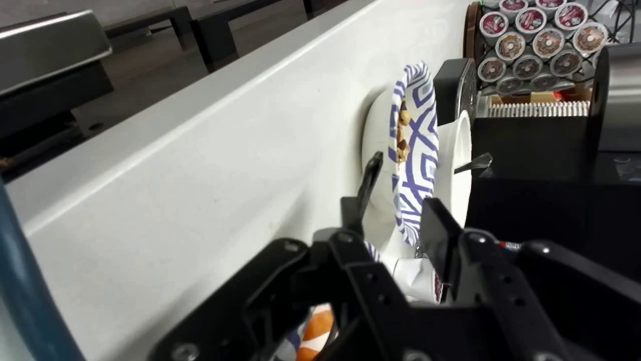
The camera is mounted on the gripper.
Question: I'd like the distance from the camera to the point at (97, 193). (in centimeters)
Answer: 11.0

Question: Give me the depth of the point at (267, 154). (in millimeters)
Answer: 183

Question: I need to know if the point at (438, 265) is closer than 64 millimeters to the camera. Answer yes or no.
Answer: No.

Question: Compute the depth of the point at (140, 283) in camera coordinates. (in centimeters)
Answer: 12.5

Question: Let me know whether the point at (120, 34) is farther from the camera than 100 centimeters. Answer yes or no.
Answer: No.

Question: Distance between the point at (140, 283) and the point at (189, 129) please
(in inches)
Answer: 2.3

